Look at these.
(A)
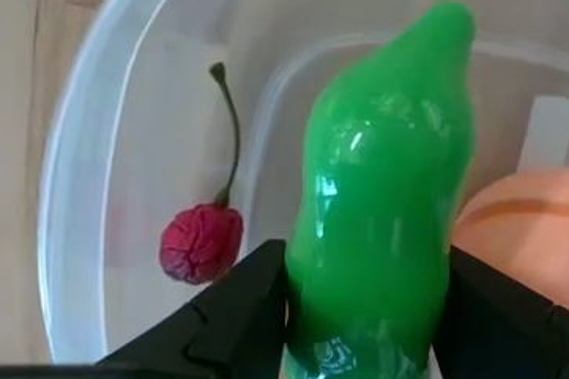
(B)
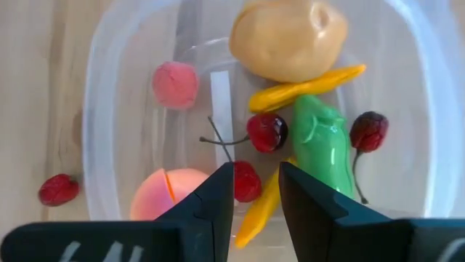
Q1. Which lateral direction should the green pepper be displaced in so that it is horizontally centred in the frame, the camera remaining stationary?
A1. Left

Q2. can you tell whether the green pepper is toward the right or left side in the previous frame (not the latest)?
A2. Right

